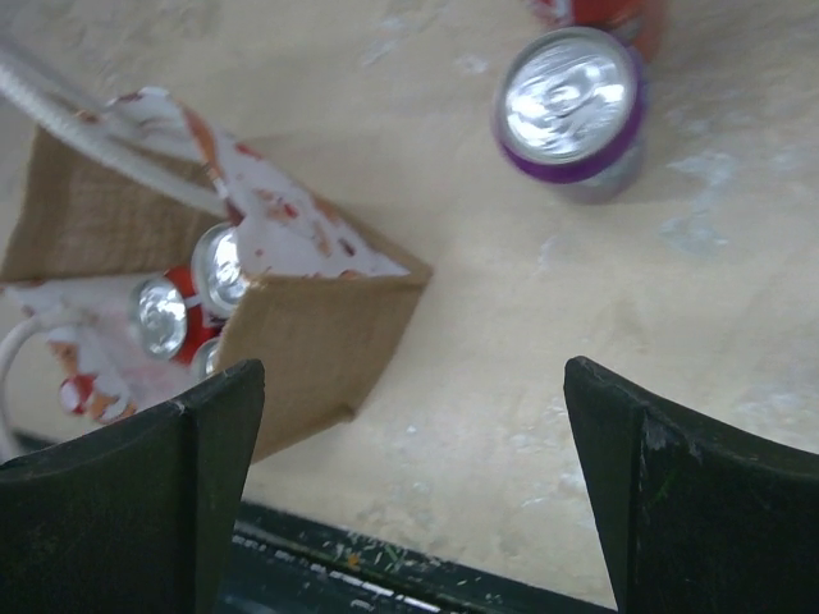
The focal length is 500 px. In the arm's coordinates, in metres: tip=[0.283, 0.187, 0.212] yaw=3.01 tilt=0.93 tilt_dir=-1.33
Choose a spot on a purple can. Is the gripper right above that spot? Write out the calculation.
Purple can: pixel (570, 105)
Spot straight below the gripper: (550, 323)
Gap right in the picture ≈ 0.031 m
Gap up in the picture ≈ 0.098 m
Picture right, in the arm's axes = (cos(yaw), sin(yaw)) = (cos(3.01), sin(3.01)) = (-0.991, 0.131)
Picture up, in the arm's axes = (-sin(yaw), cos(yaw)) = (-0.131, -0.991)
Move = gap right × picture right + gap up × picture up = 0.031 × (-0.991, 0.131) + 0.098 × (-0.131, -0.991) = (-0.044, -0.093) m
Target = tip + move = (0.283, 0.187) + (-0.044, -0.093) = (0.239, 0.094) m
Distance to move = √((-0.044)² + (-0.093)²) = 0.103 m
Lined up (within 0.02 m)? 0.103 ≥ 0.02, so no
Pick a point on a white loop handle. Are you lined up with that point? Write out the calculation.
White loop handle: pixel (53, 114)
Spot straight below the gripper: (550, 323)
Gap right in the picture ≈ -0.124 m
Gap up in the picture ≈ 0.085 m
Picture right, in the arm's axes = (cos(yaw), sin(yaw)) = (cos(3.01), sin(3.01)) = (-0.991, 0.131)
Picture up, in the arm's axes = (-sin(yaw), cos(yaw)) = (-0.131, -0.991)
Move = gap right × picture right + gap up × picture up = -0.124 × (-0.991, 0.131) + 0.085 × (-0.131, -0.991) = (0.112, -0.100) m
Target = tip + move = (0.283, 0.187) + (0.112, -0.100) = (0.395, 0.087) m
Distance to move = √(0.112² + (-0.100)²) = 0.150 m
Lined up (within 0.02 m)? 0.150 ≥ 0.02, so no
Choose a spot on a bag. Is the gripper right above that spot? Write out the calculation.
Bag: pixel (118, 207)
Spot straight below the gripper: (550, 323)
Gap right in the picture ≈ -0.282 m
Gap up in the picture ≈ 0.083 m
Picture right, in the arm's axes = (cos(yaw), sin(yaw)) = (cos(3.01), sin(3.01)) = (-0.991, 0.131)
Picture up, in the arm's axes = (-sin(yaw), cos(yaw)) = (-0.131, -0.991)
Move = gap right × picture right + gap up × picture up = -0.282 × (-0.991, 0.131) + 0.083 × (-0.131, -0.991) = (0.269, -0.119) m
Target = tip + move = (0.283, 0.187) + (0.269, -0.119) = (0.552, 0.068) m
Distance to move = √(0.269² + (-0.119)²) = 0.294 m
Lined up (within 0.02 m)? 0.294 ≥ 0.02, so no
